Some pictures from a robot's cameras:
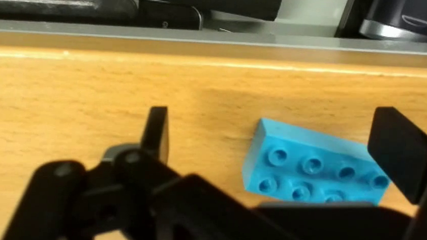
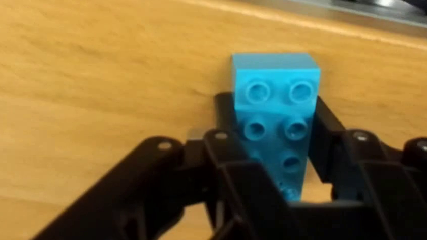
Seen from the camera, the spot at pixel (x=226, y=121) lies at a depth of 0.14m.
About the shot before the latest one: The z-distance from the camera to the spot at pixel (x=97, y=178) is 0.11m.
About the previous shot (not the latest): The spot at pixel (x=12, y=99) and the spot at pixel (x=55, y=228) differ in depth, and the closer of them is the spot at pixel (x=55, y=228).
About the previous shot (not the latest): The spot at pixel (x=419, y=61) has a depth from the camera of 0.20m.
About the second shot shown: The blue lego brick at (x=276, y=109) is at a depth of 0.15m.
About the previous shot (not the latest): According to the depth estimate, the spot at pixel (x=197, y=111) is 0.19m from the camera.
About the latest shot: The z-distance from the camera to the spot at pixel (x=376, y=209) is 0.09m.
